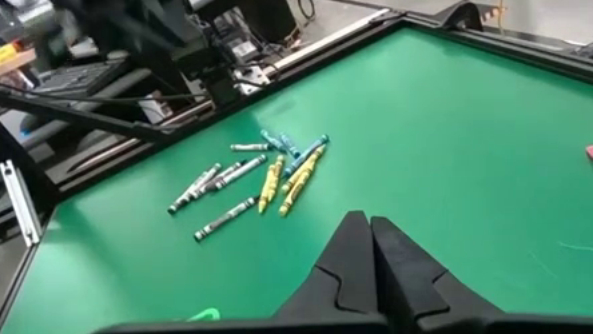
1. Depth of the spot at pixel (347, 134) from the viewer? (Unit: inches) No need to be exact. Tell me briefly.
23in.
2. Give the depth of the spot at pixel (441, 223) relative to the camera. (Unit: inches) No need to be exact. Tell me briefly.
The camera is 15in from the spot at pixel (441, 223).
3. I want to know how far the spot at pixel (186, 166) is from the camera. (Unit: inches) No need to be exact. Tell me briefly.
28in or so.
